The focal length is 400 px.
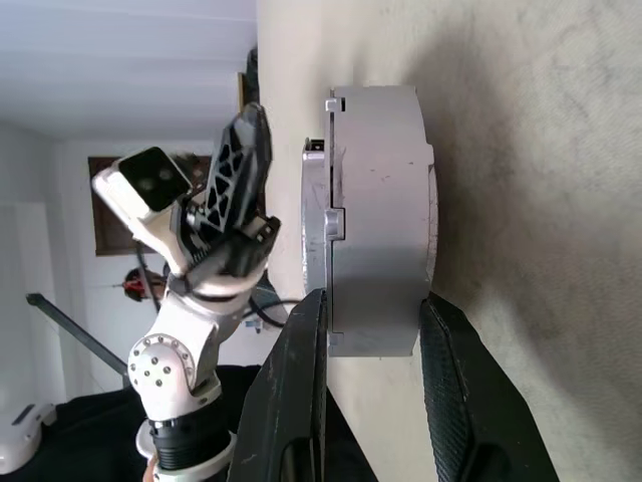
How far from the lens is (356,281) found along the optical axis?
3.61 inches

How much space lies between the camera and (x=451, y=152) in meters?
0.126

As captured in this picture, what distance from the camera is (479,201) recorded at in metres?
0.113

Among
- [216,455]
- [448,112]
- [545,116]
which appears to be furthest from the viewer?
[216,455]

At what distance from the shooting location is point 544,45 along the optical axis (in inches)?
3.49

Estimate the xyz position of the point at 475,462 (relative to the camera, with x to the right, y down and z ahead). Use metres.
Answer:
(0.025, 0.034, 0.061)

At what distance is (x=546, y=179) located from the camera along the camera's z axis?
91mm

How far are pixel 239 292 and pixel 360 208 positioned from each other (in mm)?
185

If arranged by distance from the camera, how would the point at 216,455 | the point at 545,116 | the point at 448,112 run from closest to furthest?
the point at 545,116 → the point at 448,112 → the point at 216,455

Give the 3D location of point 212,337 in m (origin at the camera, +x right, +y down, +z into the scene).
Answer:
(-0.074, 0.068, 0.279)

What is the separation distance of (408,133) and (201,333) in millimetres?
225

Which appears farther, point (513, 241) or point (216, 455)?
point (216, 455)

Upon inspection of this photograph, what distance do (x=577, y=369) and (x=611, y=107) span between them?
2.12 inches

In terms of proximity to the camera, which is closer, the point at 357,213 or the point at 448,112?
the point at 357,213

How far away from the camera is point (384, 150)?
93 millimetres

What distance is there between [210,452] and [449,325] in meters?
0.288

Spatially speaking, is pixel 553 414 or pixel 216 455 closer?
pixel 553 414

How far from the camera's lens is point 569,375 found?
0.286 ft

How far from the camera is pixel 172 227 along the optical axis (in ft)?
0.786

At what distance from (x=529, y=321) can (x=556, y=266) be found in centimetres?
1.7

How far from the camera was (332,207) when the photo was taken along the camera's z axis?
89mm

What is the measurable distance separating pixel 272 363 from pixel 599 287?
0.066 m

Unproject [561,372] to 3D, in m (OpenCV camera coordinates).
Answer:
(0.055, 0.030, 0.089)
